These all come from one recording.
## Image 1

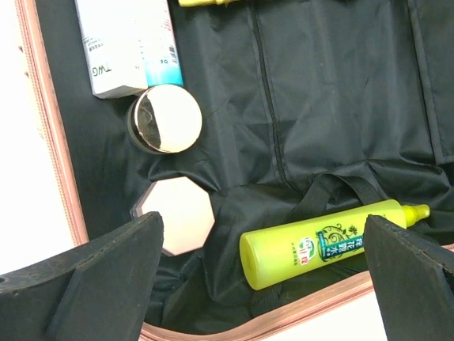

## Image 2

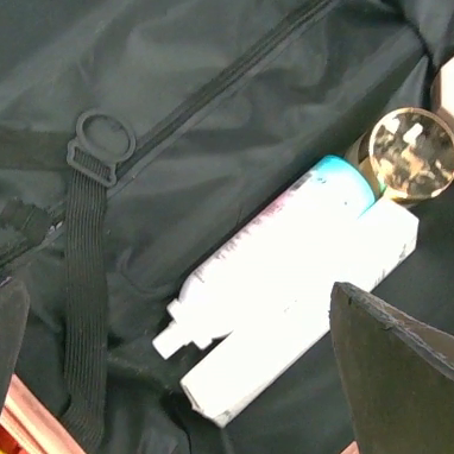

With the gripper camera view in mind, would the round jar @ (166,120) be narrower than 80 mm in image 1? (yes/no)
Yes
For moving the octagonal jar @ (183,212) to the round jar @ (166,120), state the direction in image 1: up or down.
Up
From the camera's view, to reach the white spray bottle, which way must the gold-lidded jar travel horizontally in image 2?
Left
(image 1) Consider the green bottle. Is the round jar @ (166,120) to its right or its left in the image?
Left
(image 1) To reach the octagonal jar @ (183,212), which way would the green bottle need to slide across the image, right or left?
Left
